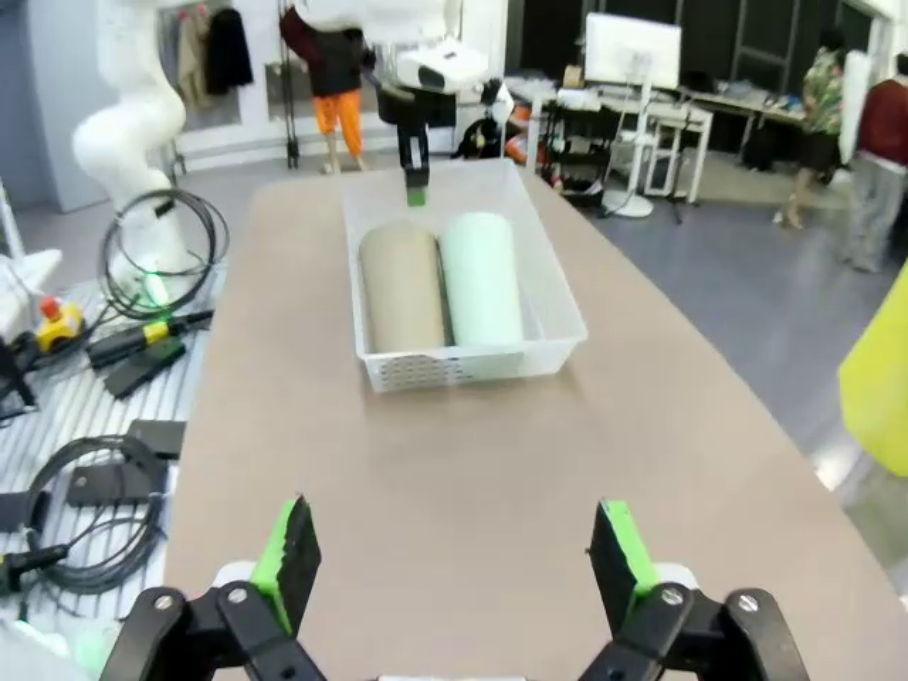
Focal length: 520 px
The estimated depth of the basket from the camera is 62.4 centimeters.
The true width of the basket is 21.3 centimeters.
